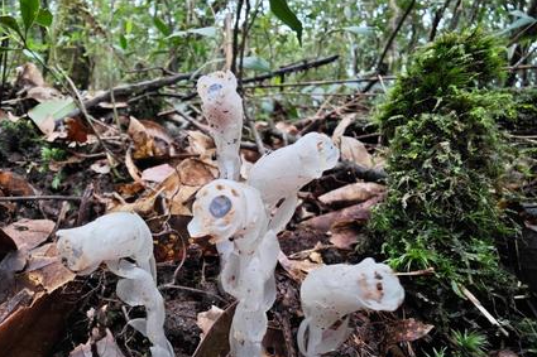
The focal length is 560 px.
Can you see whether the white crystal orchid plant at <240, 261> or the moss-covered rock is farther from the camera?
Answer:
the moss-covered rock
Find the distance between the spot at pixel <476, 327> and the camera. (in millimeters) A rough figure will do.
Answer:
approximately 236 mm
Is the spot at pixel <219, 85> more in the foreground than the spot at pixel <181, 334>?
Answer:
yep
